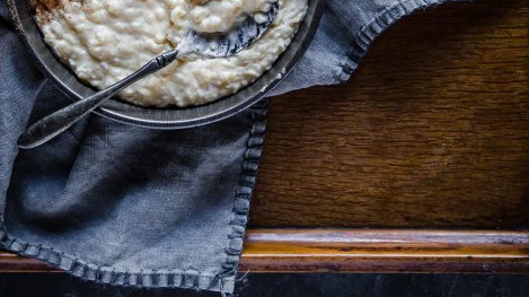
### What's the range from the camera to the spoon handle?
about 68 centimetres

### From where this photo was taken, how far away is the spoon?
about 68 centimetres

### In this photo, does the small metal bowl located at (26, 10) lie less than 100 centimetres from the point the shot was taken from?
yes

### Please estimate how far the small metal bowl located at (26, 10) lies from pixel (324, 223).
about 24 centimetres

